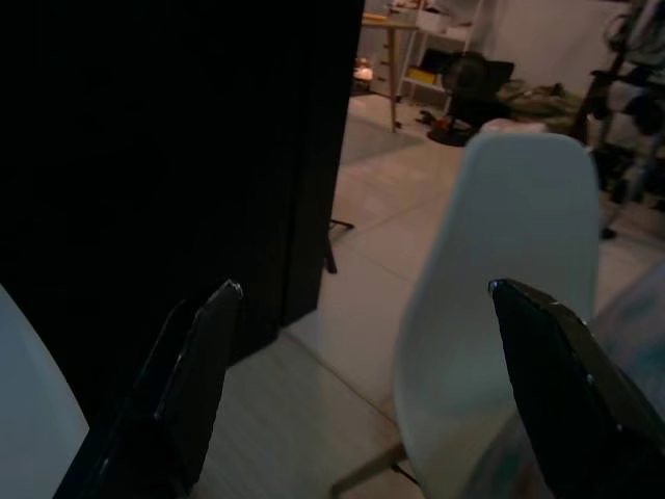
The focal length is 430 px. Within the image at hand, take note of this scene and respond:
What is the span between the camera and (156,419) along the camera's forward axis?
0.065 metres

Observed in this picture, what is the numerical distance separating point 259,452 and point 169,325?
954 millimetres

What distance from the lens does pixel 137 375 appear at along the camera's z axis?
70mm

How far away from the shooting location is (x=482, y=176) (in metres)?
0.475

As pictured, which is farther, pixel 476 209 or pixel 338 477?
pixel 338 477

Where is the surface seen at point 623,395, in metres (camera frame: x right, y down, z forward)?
(0.047, 0.024, 0.068)

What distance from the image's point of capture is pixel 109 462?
61mm

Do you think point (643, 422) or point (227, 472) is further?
point (227, 472)

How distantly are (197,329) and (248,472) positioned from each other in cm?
93.4

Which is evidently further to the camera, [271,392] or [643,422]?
[271,392]

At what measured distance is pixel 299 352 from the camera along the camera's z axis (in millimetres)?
1167

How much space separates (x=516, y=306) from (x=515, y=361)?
0.012m

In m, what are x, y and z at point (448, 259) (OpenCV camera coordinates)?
(0.132, 0.012, 0.494)

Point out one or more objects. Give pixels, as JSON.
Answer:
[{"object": "large black panel", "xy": [157, 146]}, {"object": "pale tiled floor", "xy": [313, 417]}, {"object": "white chair", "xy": [457, 301]}, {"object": "wooden table", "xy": [393, 64]}]

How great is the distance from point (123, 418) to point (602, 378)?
3.06 inches

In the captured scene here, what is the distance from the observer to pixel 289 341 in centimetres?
119.6

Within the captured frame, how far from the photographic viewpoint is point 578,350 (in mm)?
76

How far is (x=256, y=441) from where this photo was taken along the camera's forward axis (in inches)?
36.98
